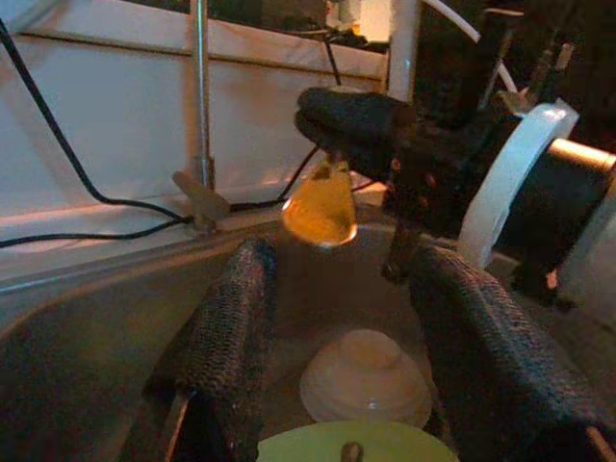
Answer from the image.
Report the point-to-point distance between the spot at (x=460, y=178) and the tap at (x=199, y=115).
Answer:
33.5 cm
The tap at (x=199, y=115) closer than 100 cm to the lens? Answer yes or no.
Answer:
yes
Distance of the spot at (x=261, y=313) relative to the spot at (x=591, y=177)?
Answer:
11.1 cm
Ranking the spot at (x=460, y=178) and the spot at (x=257, y=391) by distance from the camera, which comes out farther?
Answer:
the spot at (x=460, y=178)
Measure the spot at (x=585, y=213) to the spot at (x=257, y=391), straight line.
Answer:
11.2 cm
What distance separates the spot at (x=494, y=310) from the camera?
Answer:
6.8 cm
Is the spot at (x=591, y=177) at less than 19 cm from the camera? Answer yes or no.
Answer:
yes
